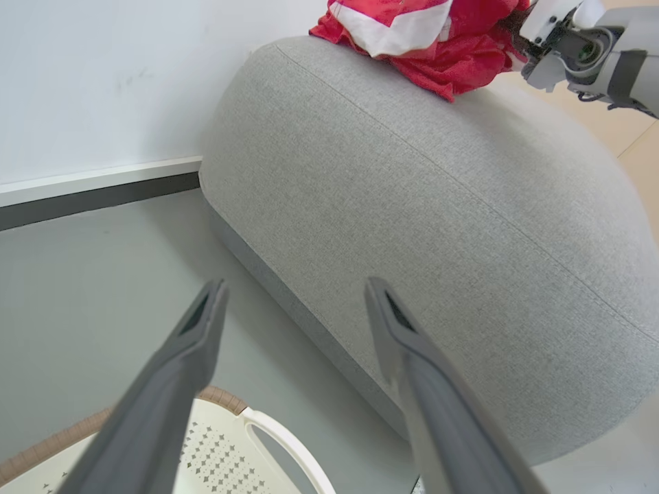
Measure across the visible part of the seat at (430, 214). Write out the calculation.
Actual span ≈ 50.5 cm
Edge pixels: (273, 42), (619, 420)
Span in pixels = √((619 - 273)² + (420 - 42)²) = 512 px
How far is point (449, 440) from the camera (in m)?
0.059
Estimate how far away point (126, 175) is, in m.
0.528
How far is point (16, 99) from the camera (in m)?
0.363
